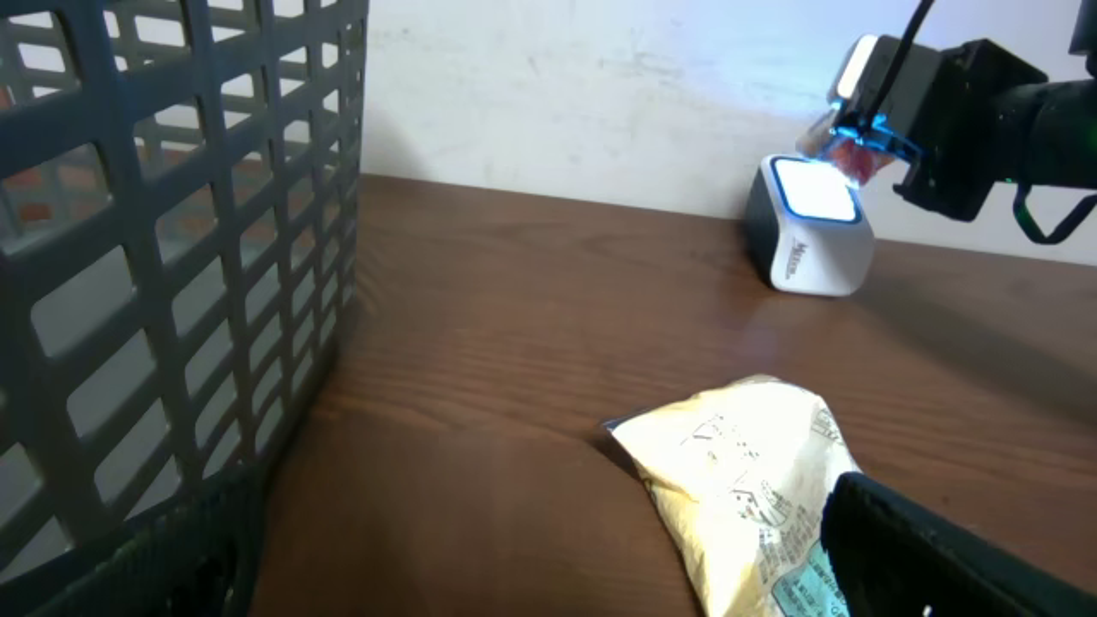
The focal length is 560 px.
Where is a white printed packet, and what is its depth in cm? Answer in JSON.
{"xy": [741, 455], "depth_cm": 26.3}
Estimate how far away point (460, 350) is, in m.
0.361
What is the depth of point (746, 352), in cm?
40.2
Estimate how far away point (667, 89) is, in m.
0.530
